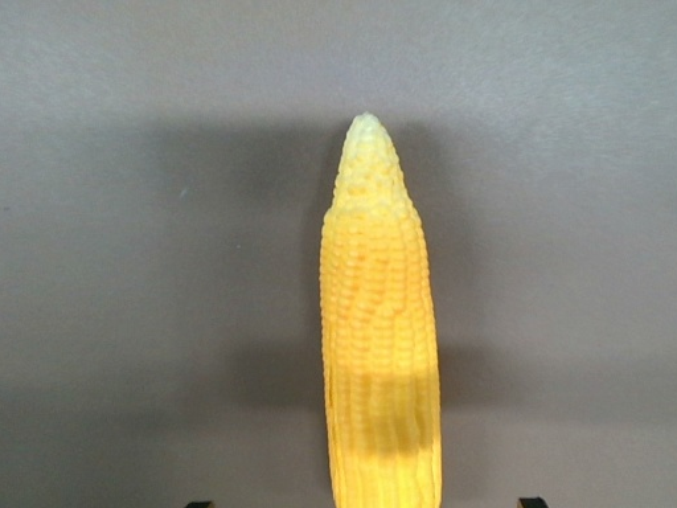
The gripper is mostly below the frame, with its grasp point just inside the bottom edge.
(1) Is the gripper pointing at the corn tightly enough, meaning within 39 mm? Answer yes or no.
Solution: No.
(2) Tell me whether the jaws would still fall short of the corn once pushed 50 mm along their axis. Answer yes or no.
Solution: No.
